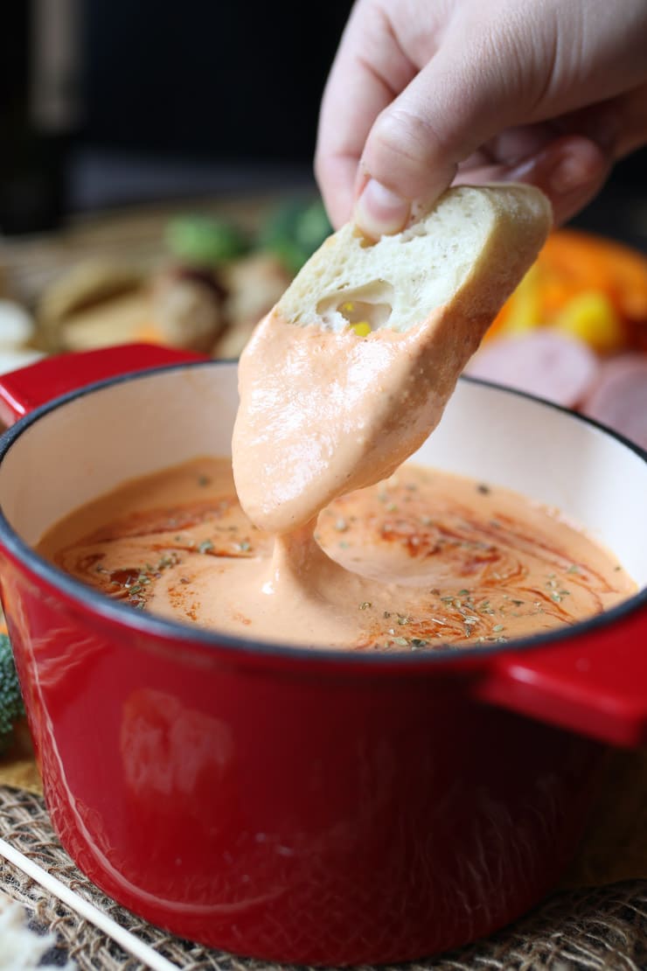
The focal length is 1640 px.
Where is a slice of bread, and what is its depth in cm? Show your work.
Position in the image: (372, 347)
Edges: (241, 502), (515, 187)
Size in pixels = √((515 - 241)² + (502 - 187)²) = 417 px
Real size ≈ 8.3 cm
Distance from the camera = focal length × real size / size in pixels = 1640 × 8.3 / 417 = 32.6 cm
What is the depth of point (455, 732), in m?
0.275
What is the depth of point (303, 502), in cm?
31.8
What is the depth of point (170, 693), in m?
0.277
